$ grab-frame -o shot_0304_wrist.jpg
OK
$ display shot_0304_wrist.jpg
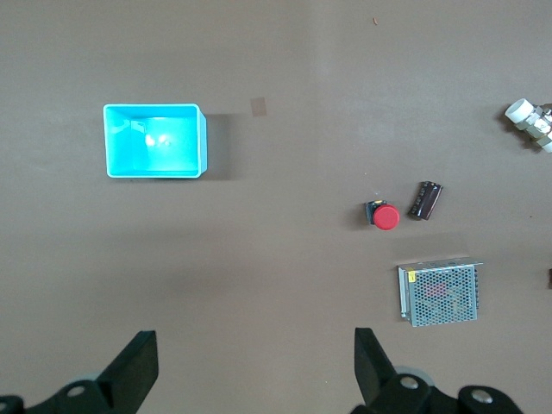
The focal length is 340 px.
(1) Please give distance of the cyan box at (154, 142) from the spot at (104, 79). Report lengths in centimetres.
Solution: I'd say 13.1 cm.
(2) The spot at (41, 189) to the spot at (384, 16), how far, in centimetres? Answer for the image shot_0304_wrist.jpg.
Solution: Somewhere around 64.4 cm.
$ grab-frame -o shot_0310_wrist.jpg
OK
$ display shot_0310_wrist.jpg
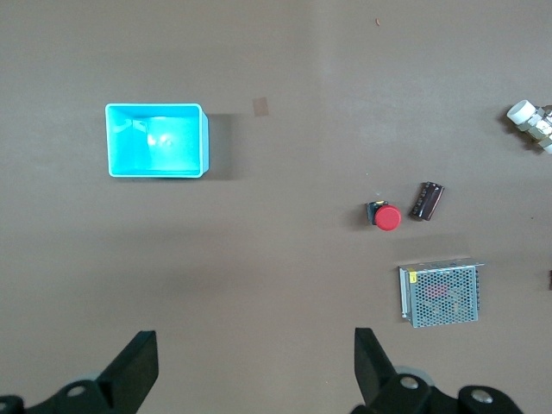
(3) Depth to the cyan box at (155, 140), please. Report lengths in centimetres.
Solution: I'd estimate 56.5 cm.
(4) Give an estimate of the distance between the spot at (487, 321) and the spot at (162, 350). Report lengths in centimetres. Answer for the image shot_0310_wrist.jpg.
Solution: Around 59.2 cm.
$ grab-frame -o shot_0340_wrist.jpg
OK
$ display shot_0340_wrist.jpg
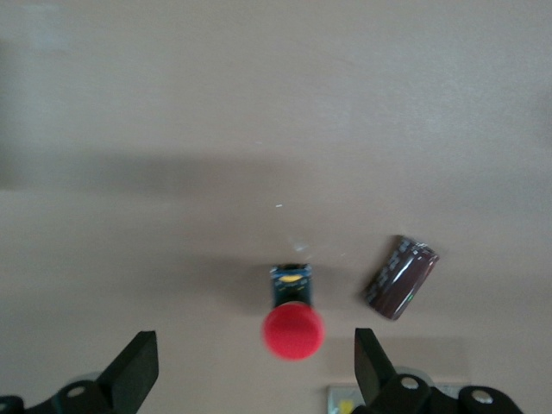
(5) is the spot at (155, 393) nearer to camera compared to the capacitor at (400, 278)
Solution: no
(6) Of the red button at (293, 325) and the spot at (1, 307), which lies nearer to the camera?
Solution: The closer one is the red button at (293, 325).
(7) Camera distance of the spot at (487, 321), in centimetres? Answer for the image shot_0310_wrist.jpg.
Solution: It's 59.2 cm away.
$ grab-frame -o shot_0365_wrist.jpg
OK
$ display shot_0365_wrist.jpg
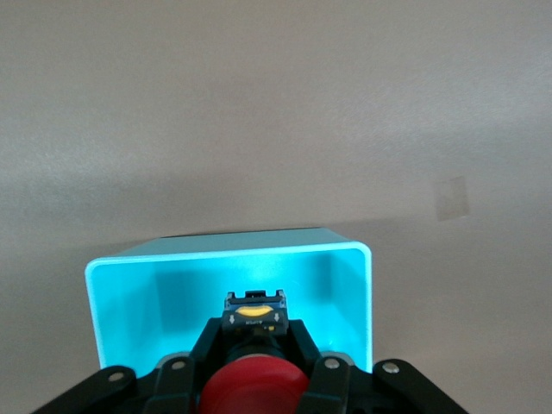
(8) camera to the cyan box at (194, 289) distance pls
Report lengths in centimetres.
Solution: Around 23.9 cm.
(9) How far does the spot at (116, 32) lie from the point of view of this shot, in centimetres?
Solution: 21.1 cm or so.
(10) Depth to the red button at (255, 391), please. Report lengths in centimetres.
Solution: Around 10.4 cm.
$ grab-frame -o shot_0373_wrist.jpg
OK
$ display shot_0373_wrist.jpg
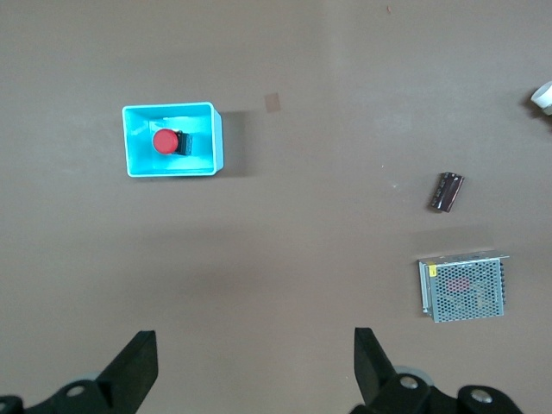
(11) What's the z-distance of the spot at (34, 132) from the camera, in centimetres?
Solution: The spot at (34, 132) sits about 59.9 cm away.
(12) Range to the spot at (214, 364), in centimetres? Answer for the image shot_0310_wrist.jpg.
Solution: Estimated at 61.5 cm.
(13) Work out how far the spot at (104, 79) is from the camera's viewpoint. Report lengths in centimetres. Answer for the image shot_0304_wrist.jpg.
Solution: It's about 55.3 cm away.
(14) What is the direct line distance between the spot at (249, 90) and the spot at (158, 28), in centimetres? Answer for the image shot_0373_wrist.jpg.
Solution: Somewhere around 18.6 cm.
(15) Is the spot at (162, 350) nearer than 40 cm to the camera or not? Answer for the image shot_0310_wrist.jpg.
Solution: no
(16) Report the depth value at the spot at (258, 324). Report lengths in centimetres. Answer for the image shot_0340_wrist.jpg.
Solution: Somewhere near 28.4 cm.
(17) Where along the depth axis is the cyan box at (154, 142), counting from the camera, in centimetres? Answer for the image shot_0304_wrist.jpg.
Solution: It's 56.5 cm away.
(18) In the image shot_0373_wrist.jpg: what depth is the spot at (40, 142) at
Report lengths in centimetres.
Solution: About 60.1 cm from the camera.
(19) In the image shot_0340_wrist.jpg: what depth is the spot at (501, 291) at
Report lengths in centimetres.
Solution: About 27.4 cm.
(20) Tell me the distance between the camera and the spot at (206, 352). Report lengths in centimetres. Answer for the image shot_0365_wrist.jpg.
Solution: About 12.8 cm from the camera.
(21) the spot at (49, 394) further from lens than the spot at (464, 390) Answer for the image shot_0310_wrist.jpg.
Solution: yes
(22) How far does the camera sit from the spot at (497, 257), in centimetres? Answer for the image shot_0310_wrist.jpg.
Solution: 57.7 cm or so.
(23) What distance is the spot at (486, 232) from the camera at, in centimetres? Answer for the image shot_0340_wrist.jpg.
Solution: Depth: 26.3 cm.
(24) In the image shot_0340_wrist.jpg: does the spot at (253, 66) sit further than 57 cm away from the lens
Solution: no
